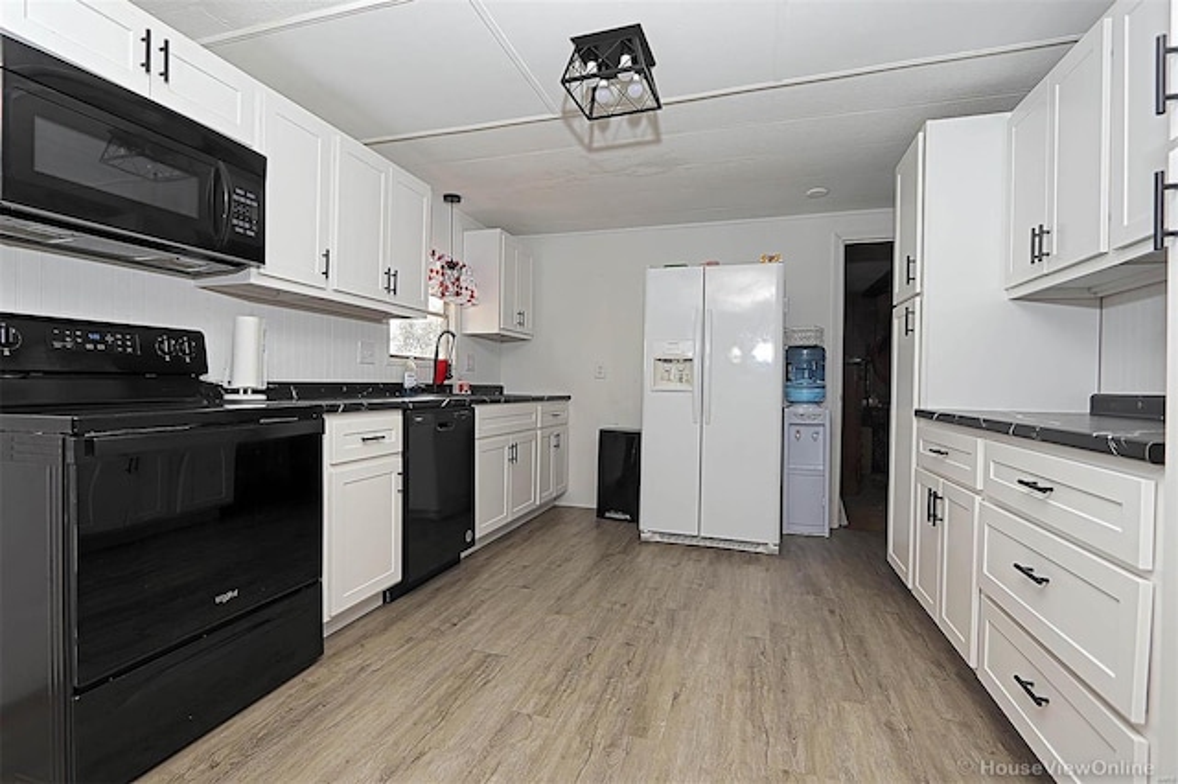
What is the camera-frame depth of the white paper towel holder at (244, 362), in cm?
242.2
